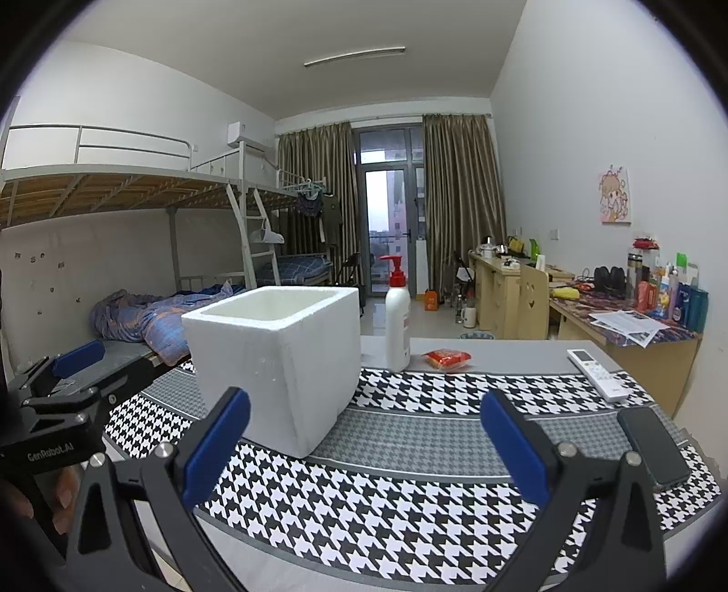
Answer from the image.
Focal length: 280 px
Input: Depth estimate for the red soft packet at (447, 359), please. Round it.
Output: 0.5 m
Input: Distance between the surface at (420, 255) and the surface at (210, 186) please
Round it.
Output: 3.0 m
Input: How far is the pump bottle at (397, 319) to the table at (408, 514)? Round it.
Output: 0.3 m
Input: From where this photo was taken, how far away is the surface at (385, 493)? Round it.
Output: 0.2 m
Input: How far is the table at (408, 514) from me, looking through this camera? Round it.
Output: 0.2 m
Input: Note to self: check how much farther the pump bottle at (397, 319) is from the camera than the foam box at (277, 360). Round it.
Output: 0.2 m
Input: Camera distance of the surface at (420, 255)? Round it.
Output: 4.0 m
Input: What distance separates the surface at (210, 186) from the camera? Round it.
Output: 1.8 m
